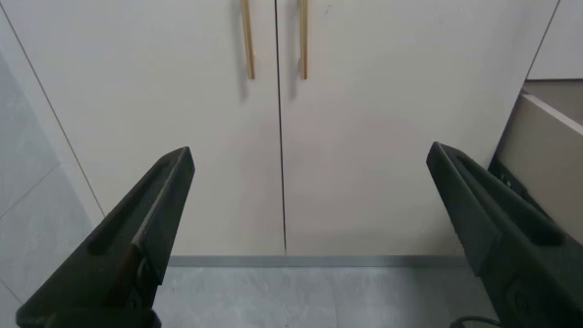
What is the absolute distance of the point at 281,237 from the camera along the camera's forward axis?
749mm

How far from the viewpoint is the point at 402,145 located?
0.598 metres

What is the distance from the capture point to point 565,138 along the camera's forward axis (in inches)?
18.56

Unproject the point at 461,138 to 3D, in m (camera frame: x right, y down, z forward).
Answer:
(0.315, -0.046, 0.590)

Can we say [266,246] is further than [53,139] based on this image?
Yes

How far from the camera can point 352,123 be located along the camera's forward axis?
57.0cm

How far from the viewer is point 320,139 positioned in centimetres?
59.0

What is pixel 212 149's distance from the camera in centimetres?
60.2

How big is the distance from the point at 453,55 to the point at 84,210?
2.577ft

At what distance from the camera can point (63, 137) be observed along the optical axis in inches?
23.02

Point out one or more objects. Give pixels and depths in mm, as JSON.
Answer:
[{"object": "white cabinet doors", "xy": [269, 106], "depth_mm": 551}]

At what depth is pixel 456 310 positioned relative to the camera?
780 mm

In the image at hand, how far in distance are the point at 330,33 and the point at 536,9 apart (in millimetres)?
297

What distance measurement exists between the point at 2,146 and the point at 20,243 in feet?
0.543

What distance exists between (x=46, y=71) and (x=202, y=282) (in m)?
0.615

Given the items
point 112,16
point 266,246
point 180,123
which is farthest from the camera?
point 266,246

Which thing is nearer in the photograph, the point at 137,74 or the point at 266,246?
the point at 137,74

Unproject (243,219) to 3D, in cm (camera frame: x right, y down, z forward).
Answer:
(-10.7, 12.5, 71.4)
